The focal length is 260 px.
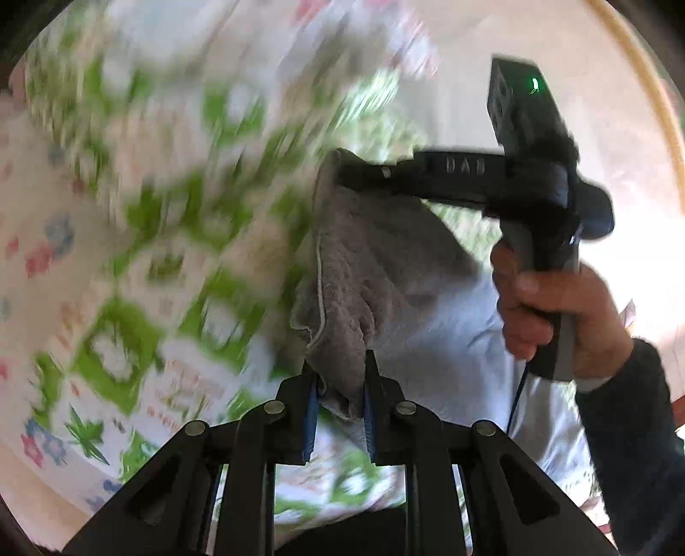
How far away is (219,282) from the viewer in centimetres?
11.4

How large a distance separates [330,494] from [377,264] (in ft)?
0.442

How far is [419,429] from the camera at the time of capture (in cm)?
6.5

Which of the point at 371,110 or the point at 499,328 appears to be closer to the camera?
the point at 499,328

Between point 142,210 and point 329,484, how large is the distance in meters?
0.157

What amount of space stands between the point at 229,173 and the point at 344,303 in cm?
8.8

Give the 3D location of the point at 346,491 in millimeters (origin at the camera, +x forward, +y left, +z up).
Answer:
(116, -5, -115)

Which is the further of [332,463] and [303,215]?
[303,215]

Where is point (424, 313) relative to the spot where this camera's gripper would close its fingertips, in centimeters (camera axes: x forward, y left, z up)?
(4.0, -5.8, 1.7)

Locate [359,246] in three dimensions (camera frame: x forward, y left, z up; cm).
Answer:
(14.7, -1.2, 2.3)

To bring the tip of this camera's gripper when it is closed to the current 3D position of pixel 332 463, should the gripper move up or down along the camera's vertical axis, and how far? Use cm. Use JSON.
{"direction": "down", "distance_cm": 5.9}

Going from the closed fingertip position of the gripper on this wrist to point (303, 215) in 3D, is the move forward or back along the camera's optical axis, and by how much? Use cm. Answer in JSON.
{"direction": "forward", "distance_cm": 3.8}

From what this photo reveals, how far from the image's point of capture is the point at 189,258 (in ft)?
0.355

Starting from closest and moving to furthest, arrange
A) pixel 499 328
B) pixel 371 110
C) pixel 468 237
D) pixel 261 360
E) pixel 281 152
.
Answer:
pixel 261 360
pixel 281 152
pixel 499 328
pixel 371 110
pixel 468 237

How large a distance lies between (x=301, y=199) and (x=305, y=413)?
0.140 metres

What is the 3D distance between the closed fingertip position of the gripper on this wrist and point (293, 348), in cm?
2.3

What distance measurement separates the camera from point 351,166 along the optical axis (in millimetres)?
158

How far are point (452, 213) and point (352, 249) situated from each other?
0.829 feet

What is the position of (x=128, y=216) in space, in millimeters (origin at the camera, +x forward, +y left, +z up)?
(76, 82, 28)

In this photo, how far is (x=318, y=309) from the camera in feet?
0.380

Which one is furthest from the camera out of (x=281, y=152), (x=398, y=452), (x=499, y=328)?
(x=499, y=328)

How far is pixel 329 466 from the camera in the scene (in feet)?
0.378

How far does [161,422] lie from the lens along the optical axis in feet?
0.245

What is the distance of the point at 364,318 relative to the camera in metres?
0.133

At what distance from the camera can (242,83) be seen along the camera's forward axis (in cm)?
7.9

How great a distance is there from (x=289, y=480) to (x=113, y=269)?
127mm

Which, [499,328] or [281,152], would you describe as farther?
[499,328]
